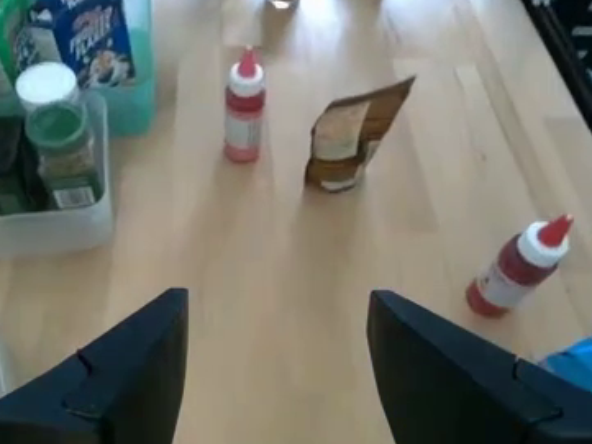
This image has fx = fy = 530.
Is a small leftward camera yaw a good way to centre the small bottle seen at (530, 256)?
no
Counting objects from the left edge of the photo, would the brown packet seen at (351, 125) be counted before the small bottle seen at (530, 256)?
yes
